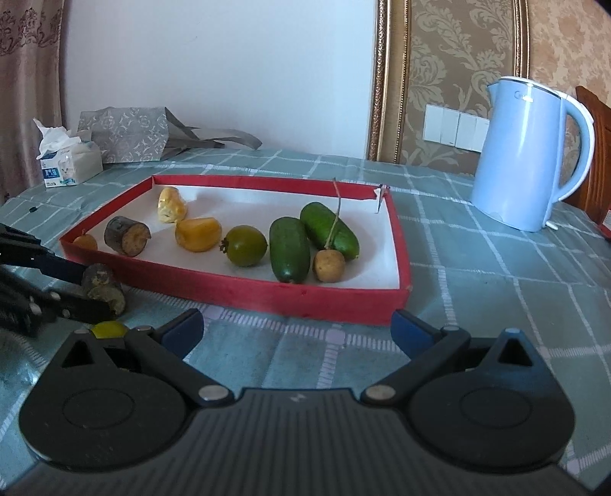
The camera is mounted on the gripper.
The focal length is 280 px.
<question>Is it the case that the tissue pack at pixel (69, 164) lies farther from the camera than the small tan stemmed fruit at pixel (328, 265)?</question>
<answer>Yes</answer>
<question>Is the tabletop at pixel (497, 275) more remote from the camera than the grey patterned bag at pixel (126, 134)?</question>
<answer>No</answer>
<question>Does the red tray at pixel (267, 294) lie beyond 230 millimeters of the camera?</question>
<answer>No</answer>
<question>Do you think the round green fruit at pixel (246, 245) or pixel (441, 156) is closer to the camera?</question>
<answer>round green fruit at pixel (246, 245)</answer>
<question>is the small brown fruit at pixel (86, 242) further away than 550 millimeters from cam</question>
<answer>No</answer>
<question>Estimate how far from the lens the light blue kettle at pixel (529, 153) is. [mm] Number only.</question>
<answer>304</answer>
<question>What's the distance between the small brown fruit at pixel (86, 242) and the light blue kettle at pixel (529, 153)? [mm] Number only.</question>
<answer>576</answer>
<question>what is distance of pixel (492, 198) to the camera
[mm] Number only.</question>
<answer>366</answer>
